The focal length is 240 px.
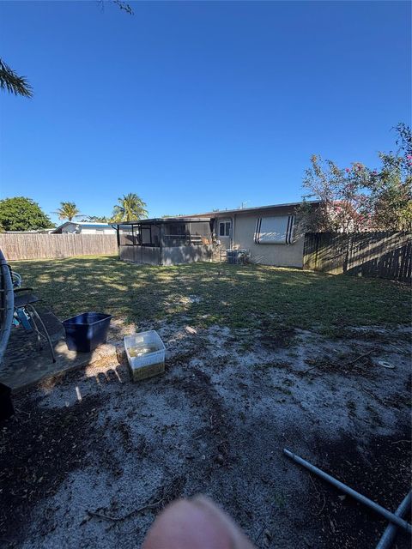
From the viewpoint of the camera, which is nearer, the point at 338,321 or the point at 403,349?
the point at 403,349

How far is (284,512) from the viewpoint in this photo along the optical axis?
1.28 metres

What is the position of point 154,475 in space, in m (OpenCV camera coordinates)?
(-0.32, 1.25, 1.48)

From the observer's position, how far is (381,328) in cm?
388

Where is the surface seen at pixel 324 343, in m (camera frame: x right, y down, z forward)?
(1.66, 0.97, 3.32)

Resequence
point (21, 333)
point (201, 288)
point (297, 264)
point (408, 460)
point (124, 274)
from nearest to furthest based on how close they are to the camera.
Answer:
point (408, 460), point (21, 333), point (201, 288), point (124, 274), point (297, 264)

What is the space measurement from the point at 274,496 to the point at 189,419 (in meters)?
0.79

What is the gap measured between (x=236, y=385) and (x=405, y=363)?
7.03 ft

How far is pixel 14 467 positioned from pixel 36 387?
960mm

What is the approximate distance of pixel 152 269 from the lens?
34.7ft

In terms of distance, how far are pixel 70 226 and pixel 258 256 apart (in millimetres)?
23415

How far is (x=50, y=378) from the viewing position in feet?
8.19

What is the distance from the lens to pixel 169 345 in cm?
326

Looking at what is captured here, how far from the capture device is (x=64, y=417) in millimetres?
1974

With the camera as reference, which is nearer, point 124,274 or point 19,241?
point 124,274

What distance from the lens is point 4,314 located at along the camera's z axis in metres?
1.76

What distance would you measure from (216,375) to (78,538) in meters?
1.59

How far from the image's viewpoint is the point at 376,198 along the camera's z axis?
855 cm

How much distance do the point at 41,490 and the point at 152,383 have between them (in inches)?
44.3

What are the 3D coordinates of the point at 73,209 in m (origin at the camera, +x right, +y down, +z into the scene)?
(-21.90, -10.70, 39.16)

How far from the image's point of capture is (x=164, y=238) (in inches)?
473

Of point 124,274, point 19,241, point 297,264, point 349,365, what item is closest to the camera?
point 349,365

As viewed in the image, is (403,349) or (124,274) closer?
(403,349)
